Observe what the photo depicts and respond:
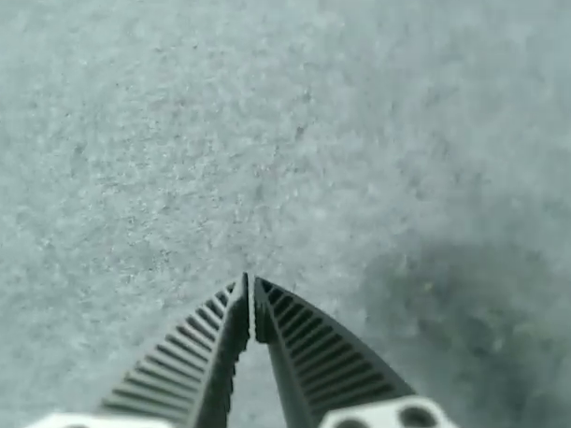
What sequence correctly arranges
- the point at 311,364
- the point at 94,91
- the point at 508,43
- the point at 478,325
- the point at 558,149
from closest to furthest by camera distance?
the point at 311,364 < the point at 478,325 < the point at 558,149 < the point at 508,43 < the point at 94,91

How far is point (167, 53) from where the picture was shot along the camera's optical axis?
0.410 metres

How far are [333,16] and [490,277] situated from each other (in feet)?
0.894

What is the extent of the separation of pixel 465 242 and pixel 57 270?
0.943 ft

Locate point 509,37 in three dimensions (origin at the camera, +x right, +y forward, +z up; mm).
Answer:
(180, 343, 142)

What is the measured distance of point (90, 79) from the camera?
0.413m

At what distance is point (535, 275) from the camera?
9.84 inches

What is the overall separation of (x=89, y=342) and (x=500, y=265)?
26.8 centimetres

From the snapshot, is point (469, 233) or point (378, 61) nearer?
point (469, 233)

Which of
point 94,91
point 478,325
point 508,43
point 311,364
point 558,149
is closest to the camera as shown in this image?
point 311,364

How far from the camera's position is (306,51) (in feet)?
1.236

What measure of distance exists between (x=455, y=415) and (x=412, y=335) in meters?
0.045

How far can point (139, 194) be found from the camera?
0.333 meters

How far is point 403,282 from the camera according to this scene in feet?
0.859

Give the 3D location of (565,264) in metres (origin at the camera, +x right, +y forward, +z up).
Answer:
(0.165, 0.250, -0.030)

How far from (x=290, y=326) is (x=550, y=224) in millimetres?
227

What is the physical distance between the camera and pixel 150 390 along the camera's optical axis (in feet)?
0.276

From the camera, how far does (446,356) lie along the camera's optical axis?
23.7 cm

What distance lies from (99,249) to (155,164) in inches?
3.16

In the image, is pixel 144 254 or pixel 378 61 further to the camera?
pixel 378 61

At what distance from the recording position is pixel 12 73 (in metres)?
0.444

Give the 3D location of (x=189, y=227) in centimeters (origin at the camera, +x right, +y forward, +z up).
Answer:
(-7.1, 31.0, -1.0)

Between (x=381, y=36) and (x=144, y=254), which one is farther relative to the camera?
(x=381, y=36)
